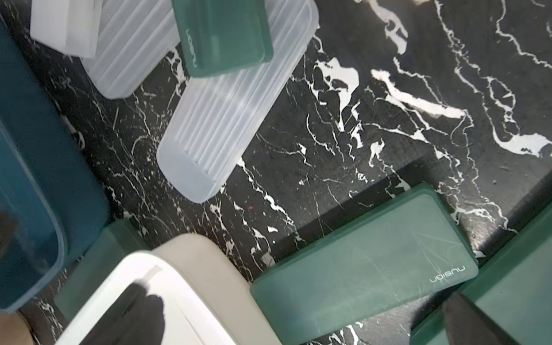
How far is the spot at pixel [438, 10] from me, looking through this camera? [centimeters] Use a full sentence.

The spot at pixel [438, 10] is at a depth of 19.0 centimeters.

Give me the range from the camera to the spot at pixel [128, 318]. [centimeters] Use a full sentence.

Looking through the camera, the spot at pixel [128, 318] is about 8.7 centimeters away.

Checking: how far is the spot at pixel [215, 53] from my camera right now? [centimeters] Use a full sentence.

The camera sees the spot at pixel [215, 53] at a depth of 23.1 centimeters.

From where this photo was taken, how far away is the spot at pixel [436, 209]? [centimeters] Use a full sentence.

From where the picture was taken, the spot at pixel [436, 209] is about 20.6 centimeters away.

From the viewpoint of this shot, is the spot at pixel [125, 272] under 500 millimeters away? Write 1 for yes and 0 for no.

1

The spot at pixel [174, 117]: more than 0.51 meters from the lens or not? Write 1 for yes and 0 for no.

0

